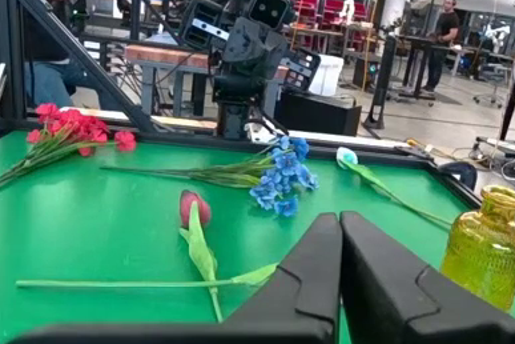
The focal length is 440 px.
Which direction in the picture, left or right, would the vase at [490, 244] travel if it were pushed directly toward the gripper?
Left.
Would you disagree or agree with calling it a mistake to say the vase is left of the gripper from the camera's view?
Agree.
